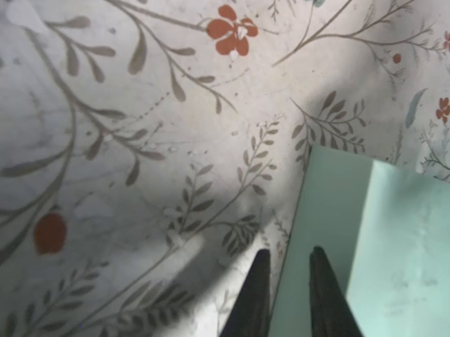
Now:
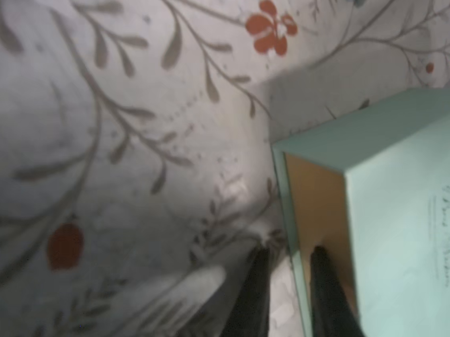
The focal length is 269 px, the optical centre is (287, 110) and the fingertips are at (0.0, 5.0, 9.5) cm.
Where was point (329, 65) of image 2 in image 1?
[292, 61]
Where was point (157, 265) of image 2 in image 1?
[136, 249]
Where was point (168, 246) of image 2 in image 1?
[145, 231]
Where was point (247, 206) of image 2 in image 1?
[219, 194]
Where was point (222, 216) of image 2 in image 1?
[195, 203]
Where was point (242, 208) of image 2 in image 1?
[215, 196]
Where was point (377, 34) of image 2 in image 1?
[339, 29]
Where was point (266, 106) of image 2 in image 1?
[232, 102]
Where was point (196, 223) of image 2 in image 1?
[170, 210]
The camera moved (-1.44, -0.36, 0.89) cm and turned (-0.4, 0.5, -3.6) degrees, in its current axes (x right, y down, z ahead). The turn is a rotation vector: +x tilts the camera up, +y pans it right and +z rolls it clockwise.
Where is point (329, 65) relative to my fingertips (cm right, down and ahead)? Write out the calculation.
In image 1: (292, 61)
Lens distortion: small
Without the rotation = (292, 61) rotated by (0.4, -0.5, 3.6) degrees = (293, 59)
Disparity in x = 293 - 329 = -36 px
Pixels from centre = 293 - 287 = 6 px
Depth = (focal length · move right - pixels from centre · move ahead) / disparity = (269 · (-1.44) - 6 · 0.89) / (-36) = (-387.36 - 5.34) / (-36) = -392.7 / (-36) = 10.9 cm
Right of the camera = (x - centre x) · depth / focal length = (329 - 287) · 10.9 / 269 = 1.7 cm
Down from the camera = (y - centre y) · depth / focal length = (65 - 110) · 10.9 / 269 = -1.8 cm
Offset = (right, down, depth) - fingertips = (1.7, -1.8, 10.9) - (0.0, 5.0, 9.5) = (1.7, -6.8, 1.4) cm
Would closing now pinch that exact spot? no
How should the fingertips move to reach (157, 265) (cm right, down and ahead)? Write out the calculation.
In image 1: (136, 249)
Lens distortion: small
Without the rotation = (136, 249) rotated by (0.4, -0.5, 3.6) degrees = (125, 238)
Disparity in x = 125 - 157 = -32 px
Pixels from centre = 125 - 287 = -162 px
Depth = (focal length · move right - pixels from centre · move ahead) / disparity = (269 · (-1.44) - (-162) · 0.89) / (-32) = (-387.36 - (-144.18)) / (-32) = -243.18 / (-32) = 7.6 cm
Right of the camera ≈ -3.7 cm
Down from the camera ≈ 4.1 cm
Offset = (right, down, depth) - fingertips = (-3.7, 4.1, 7.6) - (0.0, 5.0, 9.5) = (-3.7, -0.9, -1.9) cm
Would closing now pinch that exact spot? maybe
